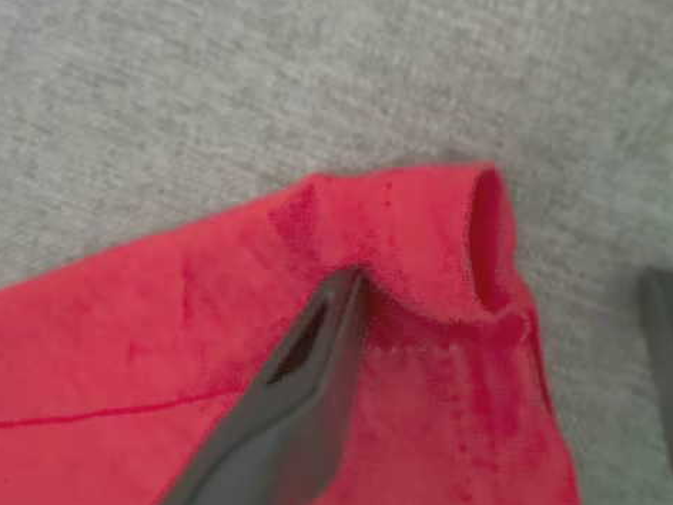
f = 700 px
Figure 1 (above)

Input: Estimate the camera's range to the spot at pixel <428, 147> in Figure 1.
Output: about 9.2 cm
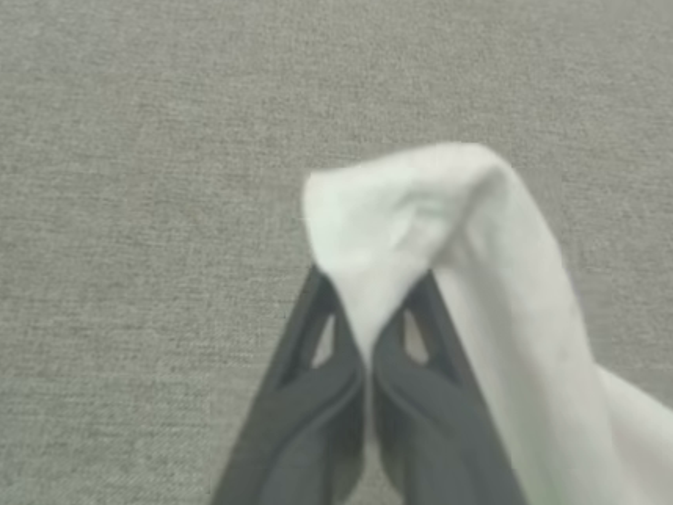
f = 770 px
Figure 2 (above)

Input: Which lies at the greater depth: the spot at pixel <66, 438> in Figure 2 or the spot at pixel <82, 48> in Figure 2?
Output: the spot at pixel <82, 48> in Figure 2
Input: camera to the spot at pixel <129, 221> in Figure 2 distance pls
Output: about 23.6 cm
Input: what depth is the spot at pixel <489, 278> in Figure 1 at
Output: about 9.1 cm
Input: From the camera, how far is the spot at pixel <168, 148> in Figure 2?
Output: about 26.0 cm
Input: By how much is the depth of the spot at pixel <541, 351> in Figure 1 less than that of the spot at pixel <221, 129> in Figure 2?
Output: 17.7 cm
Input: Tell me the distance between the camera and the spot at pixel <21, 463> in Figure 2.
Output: about 18.5 cm
